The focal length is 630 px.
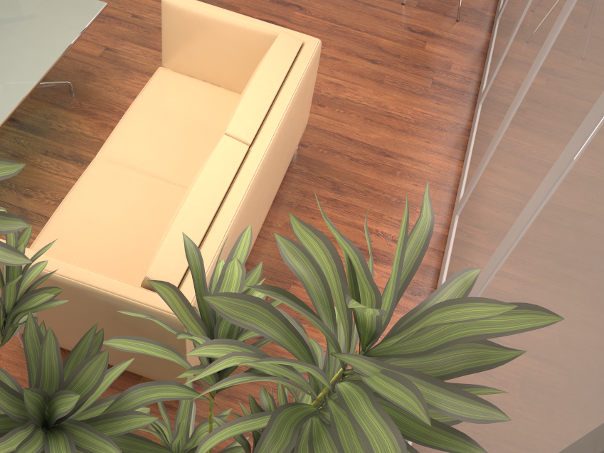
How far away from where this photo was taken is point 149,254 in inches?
111

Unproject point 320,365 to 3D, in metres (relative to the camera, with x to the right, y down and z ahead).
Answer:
(0.04, 0.32, 1.41)

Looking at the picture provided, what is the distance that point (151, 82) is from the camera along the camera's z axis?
348 centimetres

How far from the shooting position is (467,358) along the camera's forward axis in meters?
1.09

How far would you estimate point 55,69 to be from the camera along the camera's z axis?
404cm

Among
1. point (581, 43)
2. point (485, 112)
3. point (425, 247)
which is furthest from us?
point (485, 112)

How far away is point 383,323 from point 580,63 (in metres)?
1.46

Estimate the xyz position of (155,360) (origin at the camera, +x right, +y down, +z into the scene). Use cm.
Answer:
(-60, 55, 252)

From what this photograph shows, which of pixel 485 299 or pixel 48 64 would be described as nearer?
pixel 485 299

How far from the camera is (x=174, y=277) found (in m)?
2.27

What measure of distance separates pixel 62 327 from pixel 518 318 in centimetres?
203

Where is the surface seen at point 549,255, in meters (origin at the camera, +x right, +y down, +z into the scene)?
(0.69, 0.08, 1.74)

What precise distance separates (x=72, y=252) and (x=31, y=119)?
139 cm

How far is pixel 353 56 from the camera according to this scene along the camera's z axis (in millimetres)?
4542

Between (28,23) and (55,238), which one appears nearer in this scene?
(55,238)

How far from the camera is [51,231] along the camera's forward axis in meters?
2.79

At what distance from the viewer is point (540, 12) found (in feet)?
10.5

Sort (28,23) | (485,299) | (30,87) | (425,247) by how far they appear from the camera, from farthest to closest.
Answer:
(28,23)
(30,87)
(425,247)
(485,299)

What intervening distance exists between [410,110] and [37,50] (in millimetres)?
2308

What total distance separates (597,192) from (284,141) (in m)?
1.80

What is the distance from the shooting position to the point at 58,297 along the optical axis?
2.34m

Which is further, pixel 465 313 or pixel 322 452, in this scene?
pixel 322 452

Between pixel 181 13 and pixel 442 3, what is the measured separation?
2.56m
